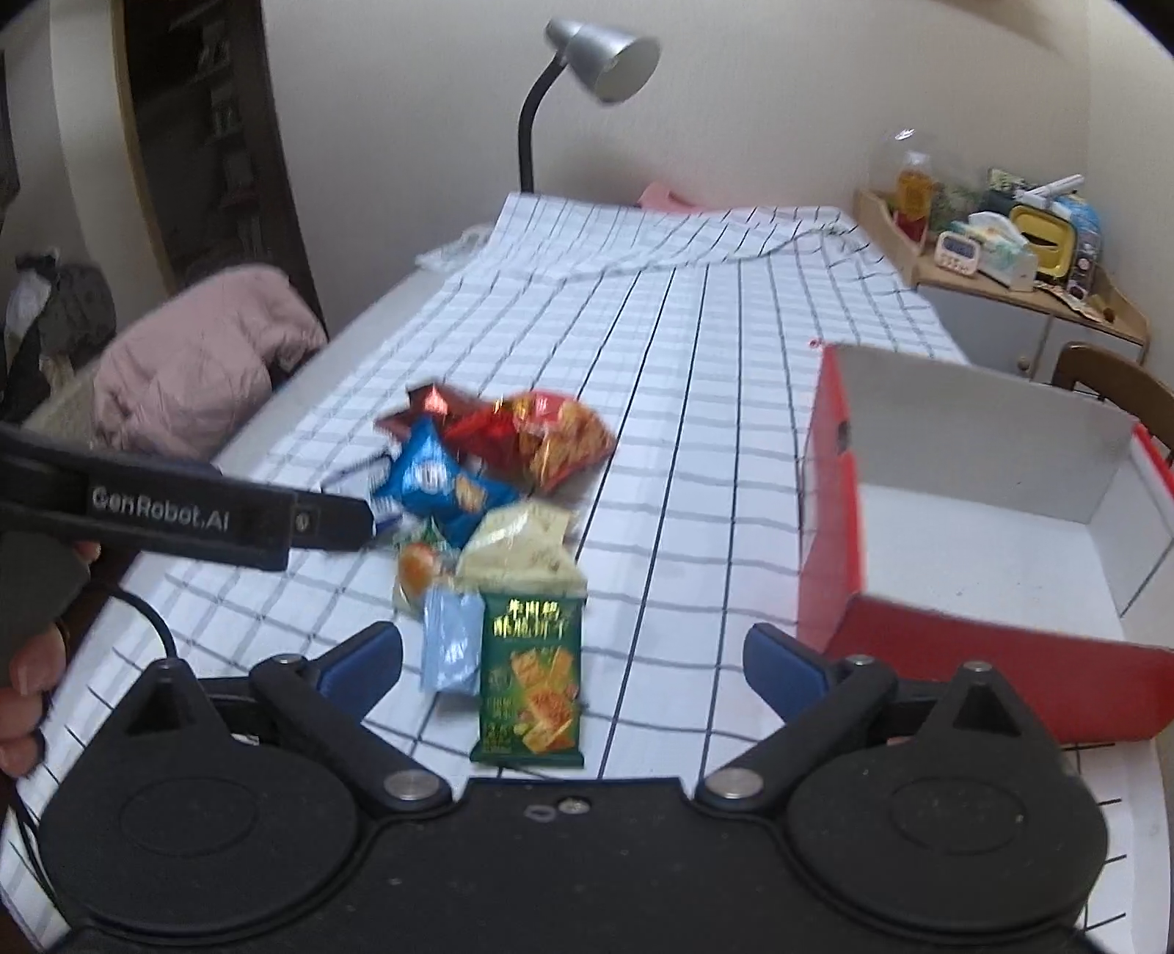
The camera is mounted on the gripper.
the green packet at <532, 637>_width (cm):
4.8
